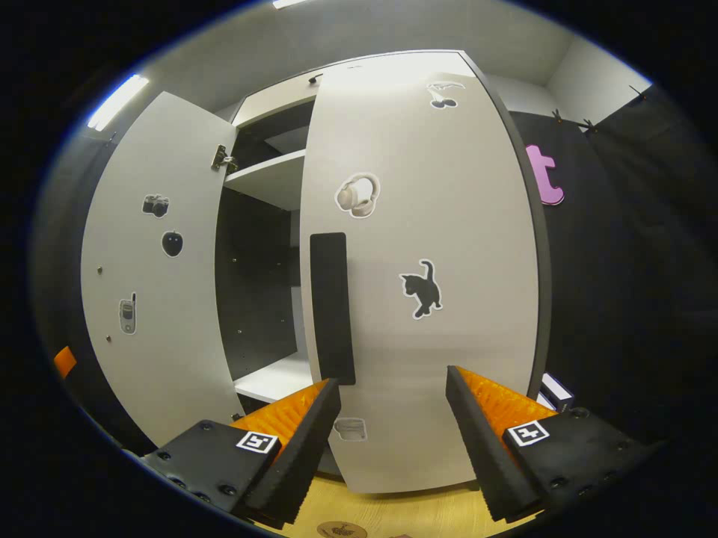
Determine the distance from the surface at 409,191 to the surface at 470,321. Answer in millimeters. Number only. 167
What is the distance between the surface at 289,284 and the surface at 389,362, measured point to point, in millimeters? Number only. 477
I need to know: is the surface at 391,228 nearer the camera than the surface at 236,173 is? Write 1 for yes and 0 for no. 1
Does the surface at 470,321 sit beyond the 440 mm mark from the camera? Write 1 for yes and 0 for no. 0
